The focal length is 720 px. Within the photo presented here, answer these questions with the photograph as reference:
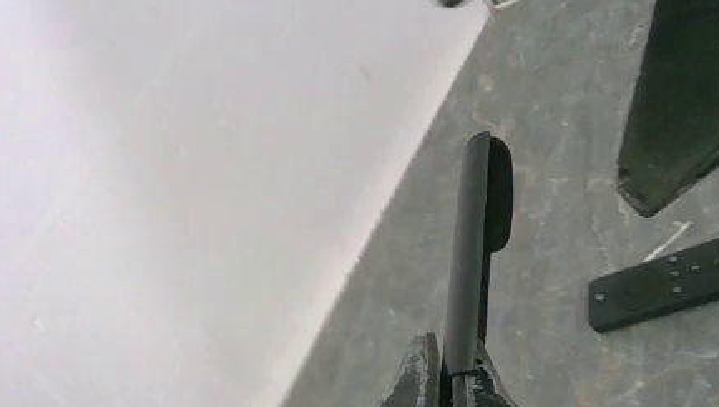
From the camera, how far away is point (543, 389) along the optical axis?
436 millimetres

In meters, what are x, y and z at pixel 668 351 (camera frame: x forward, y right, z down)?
(0.390, 0.178, 0.085)

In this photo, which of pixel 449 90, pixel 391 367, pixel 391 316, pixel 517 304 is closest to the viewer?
pixel 517 304

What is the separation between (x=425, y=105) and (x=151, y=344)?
0.379 m

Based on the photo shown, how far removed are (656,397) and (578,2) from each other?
1.535 ft

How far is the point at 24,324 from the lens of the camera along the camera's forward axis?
1.788 feet

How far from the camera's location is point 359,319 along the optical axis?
0.626m

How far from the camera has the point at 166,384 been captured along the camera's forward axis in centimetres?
60.0

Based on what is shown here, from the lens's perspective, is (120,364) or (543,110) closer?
(120,364)

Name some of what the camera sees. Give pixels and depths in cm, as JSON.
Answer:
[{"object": "thin black strip", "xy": [477, 220], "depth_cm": 15.5}]

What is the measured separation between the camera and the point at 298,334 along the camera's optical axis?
669 mm

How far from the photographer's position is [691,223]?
437 mm

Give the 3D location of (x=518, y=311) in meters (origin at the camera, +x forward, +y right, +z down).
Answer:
(0.496, 0.113, 0.077)

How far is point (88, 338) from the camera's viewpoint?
1.871 ft

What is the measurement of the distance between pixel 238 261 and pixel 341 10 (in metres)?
0.275

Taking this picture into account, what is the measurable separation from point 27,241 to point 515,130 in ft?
1.325

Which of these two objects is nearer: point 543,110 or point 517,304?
point 517,304

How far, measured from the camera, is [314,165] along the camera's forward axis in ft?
2.321
